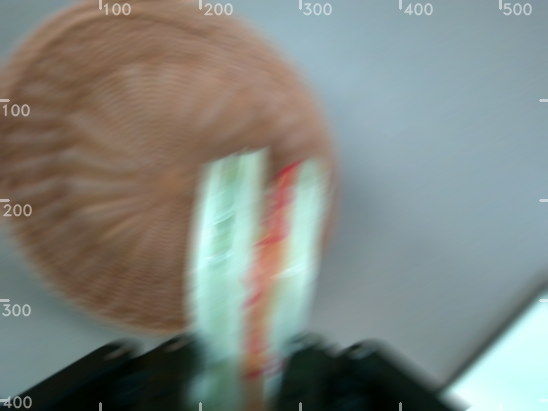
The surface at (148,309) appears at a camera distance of 33.4 centimeters.
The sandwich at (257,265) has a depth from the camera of 11.8 centimeters.
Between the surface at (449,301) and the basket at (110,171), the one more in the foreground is the basket at (110,171).
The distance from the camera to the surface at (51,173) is 31.0 centimeters.
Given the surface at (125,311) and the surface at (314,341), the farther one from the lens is the surface at (125,311).
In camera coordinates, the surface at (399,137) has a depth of 31.1 centimeters.
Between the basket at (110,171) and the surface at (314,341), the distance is 27.3 centimeters.
